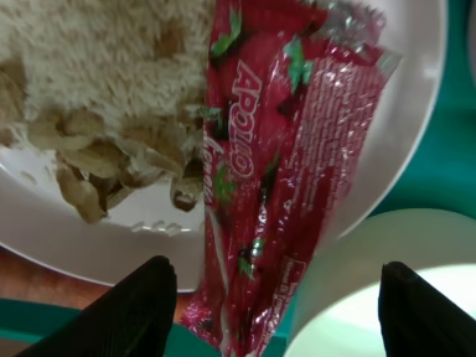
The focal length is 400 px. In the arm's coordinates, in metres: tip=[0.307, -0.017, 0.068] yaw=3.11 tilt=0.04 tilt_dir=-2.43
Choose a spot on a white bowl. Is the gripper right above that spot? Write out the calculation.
White bowl: at (20, 213)
Going straight down, the gripper lands at: (273, 205)
Offset right in the picture ≈ -0.099 m
Offset up in the picture ≈ -0.025 m
Picture right, in the arm's axes = (cos(yaw), sin(yaw)) = (cos(3.11), sin(3.11)) = (-1.000, 0.032)
Picture up, in the arm's axes = (-sin(yaw), cos(yaw)) = (-0.032, -1.000)
Move = offset right * picture right + offset up * picture up = -0.099 * (-1.000, 0.032) + (-0.025) * (-0.032, -1.000) = (0.100, 0.022) m
New position = tip + move = (0.307, -0.017) + (0.100, 0.022) = (0.407, 0.005) m
Length of the move = sqrt(0.100^2 + 0.022^2) = 0.102 m
Lined up (within 0.02 m)? 0.102 >= 0.02, so no
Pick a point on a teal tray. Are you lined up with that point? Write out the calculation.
Teal tray: at (460, 177)
Going straight down, the gripper lands at: (273, 205)
Offset right in the picture ≈ 0.080 m
Offset up in the picture ≈ -0.015 m (measured parallel to the ground, though from here the point appears above the landing spot)
Picture right, in the arm's axes = (cos(yaw), sin(yaw)) = (cos(3.11), sin(3.11)) = (-1.000, 0.032)
Picture up, in the arm's axes = (-sin(yaw), cos(yaw)) = (-0.032, -1.000)
Move = offset right * picture right + offset up * picture up = 0.080 * (-1.000, 0.032) + (-0.015) * (-0.032, -1.000) = (-0.080, 0.018) m
New position = tip + move = (0.307, -0.017) + (-0.080, 0.018) = (0.227, 0.001) m
Length of the move = sqrt((-0.080)^2 + 0.018^2) = 0.082 m
Lined up (within 0.02 m)? 0.082 >= 0.02, so no
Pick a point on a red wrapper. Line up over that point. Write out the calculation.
Red wrapper: at (300, 70)
Going straight down, the gripper lands at: (273, 205)
Offset right in the picture ≈ 0.008 m
Offset up in the picture ≈ 0.041 m
Picture right, in the arm's axes = (cos(yaw), sin(yaw)) = (cos(3.11), sin(3.11)) = (-1.000, 0.032)
Picture up, in the arm's axes = (-sin(yaw), cos(yaw)) = (-0.032, -1.000)
Move = offset right * picture right + offset up * picture up = 0.008 * (-1.000, 0.032) + 0.041 * (-0.032, -1.000) = (-0.009, -0.041) m
New position = tip + move = (0.307, -0.017) + (-0.009, -0.041) = (0.298, -0.058) m
Length of the move = sqrt((-0.009)^2 + (-0.041)^2) = 0.042 m
Lined up before the move (within 0.02 m)? 0.042 >= 0.02, so no
